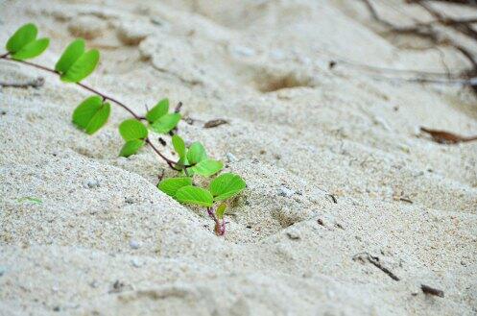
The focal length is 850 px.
Query: Check the photo: how much farther is pixel (372, 53) than the brown stem seen at (217, 223)? (Unit: millimetres)
Result: 432 millimeters
Query: camera to the vine seen at (134, 125) distance pls
(Unit: millimetres)
Result: 880 millimeters
Query: Pixel (334, 184) vs pixel (439, 128), which is nearer the lens?
Result: pixel (334, 184)
Query: I'd like to know the distance between the green leaf seen at (82, 67) and the brown stem seen at (217, 223). (Unit: millimetres)
Result: 262 millimeters
Query: Next: depth of the green leaf seen at (82, 67) minus depth of pixel (235, 253). (Unit: millimetres)
Result: 184 millimeters
Query: Estimate the distance that separates the vine seen at (134, 125) and pixel (235, 253). (Unit: millimetres)
Result: 205 millimeters
